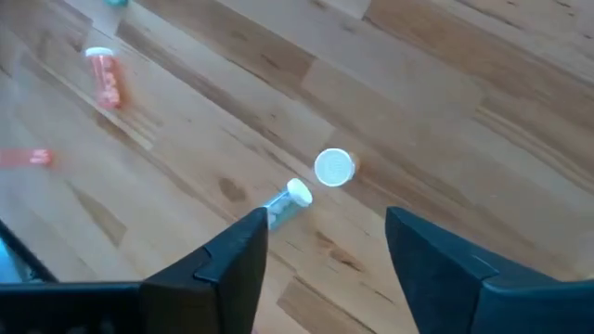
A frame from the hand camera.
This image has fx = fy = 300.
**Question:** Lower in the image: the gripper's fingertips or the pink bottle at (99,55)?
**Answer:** the gripper's fingertips

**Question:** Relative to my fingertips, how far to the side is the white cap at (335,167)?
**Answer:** right: 1.2 centimetres

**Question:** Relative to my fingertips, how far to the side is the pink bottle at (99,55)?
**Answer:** left: 23.9 centimetres

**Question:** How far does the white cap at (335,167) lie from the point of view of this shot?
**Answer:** 20.8 centimetres

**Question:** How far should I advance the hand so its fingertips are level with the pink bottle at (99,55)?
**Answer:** 25.9 centimetres

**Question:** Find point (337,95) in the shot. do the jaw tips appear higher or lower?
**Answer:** lower

